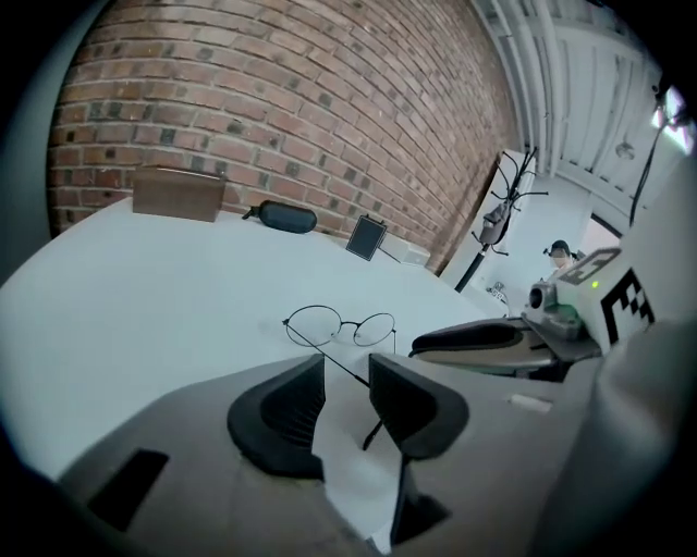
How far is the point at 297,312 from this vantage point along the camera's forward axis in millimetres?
202

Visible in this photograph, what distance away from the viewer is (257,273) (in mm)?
231

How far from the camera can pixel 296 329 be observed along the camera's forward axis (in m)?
0.18

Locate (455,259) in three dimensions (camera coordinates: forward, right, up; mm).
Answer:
(1219, 878, 125)

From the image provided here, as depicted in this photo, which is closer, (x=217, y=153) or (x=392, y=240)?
(x=217, y=153)

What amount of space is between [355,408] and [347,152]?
63.1 centimetres

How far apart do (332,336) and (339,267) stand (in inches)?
8.21

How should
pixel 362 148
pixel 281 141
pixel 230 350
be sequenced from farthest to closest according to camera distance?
pixel 362 148, pixel 281 141, pixel 230 350

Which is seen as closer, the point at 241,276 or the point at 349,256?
the point at 241,276

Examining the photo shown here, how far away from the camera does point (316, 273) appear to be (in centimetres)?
31.0

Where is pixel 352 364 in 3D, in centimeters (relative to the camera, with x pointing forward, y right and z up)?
(16.8, 0.3, -10.0)

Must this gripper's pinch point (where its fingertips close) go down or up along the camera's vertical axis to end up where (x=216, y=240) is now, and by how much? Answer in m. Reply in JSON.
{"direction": "up", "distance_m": 0.115}

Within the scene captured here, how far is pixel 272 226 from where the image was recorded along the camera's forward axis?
409mm

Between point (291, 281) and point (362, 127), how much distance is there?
0.55m

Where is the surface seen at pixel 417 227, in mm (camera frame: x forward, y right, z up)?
(887, 392, 269)

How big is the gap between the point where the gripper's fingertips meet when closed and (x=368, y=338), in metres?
0.11

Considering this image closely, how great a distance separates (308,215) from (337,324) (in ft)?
1.12

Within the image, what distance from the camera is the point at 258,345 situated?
0.14 meters

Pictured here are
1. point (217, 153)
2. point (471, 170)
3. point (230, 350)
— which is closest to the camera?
point (230, 350)

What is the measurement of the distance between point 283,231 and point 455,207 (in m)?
1.14

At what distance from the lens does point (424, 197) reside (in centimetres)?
77.4

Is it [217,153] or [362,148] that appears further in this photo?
[362,148]

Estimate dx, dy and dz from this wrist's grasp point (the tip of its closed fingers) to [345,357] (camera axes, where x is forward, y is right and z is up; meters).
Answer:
(0.064, -0.012, -0.041)

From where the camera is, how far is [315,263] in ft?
1.12

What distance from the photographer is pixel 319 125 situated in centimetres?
38.1

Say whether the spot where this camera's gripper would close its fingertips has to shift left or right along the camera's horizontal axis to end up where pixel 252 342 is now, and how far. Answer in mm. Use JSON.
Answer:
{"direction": "left", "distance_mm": 103}

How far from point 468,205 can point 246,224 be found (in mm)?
1457
